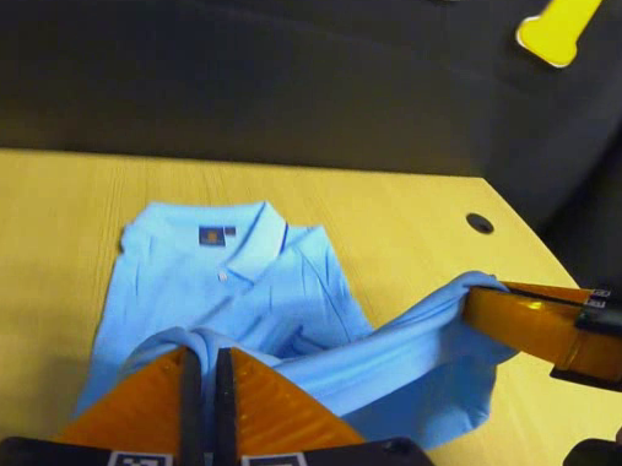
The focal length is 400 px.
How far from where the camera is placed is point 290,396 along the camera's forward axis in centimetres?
11.4

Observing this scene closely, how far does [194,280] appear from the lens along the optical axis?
367 millimetres

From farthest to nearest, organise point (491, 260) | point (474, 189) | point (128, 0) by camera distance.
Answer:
point (474, 189)
point (491, 260)
point (128, 0)

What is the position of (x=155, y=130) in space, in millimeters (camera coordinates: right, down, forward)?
(-177, -132, 417)

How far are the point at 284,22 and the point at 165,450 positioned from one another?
0.383m

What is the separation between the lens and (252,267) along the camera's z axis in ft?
1.306

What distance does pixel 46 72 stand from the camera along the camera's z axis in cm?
29.1

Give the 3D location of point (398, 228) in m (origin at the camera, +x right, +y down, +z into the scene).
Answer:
(0.116, -0.004, 0.521)

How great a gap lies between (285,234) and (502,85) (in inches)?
16.26

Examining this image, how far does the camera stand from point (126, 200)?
402 mm

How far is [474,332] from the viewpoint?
0.715 feet

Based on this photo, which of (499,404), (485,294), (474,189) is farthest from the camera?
(474,189)

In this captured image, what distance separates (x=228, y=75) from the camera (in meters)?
0.370

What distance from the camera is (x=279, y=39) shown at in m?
0.348

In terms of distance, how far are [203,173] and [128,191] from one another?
10.5 centimetres

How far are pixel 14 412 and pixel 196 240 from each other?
26.7cm

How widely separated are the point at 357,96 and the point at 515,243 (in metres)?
0.372

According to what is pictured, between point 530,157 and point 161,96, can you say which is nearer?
point 161,96

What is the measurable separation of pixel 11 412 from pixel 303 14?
461mm

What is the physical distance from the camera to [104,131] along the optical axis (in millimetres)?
394

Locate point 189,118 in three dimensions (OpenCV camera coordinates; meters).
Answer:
(-0.134, -0.146, 0.414)

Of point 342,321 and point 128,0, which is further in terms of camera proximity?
point 342,321

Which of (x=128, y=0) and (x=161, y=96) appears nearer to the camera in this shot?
(x=128, y=0)
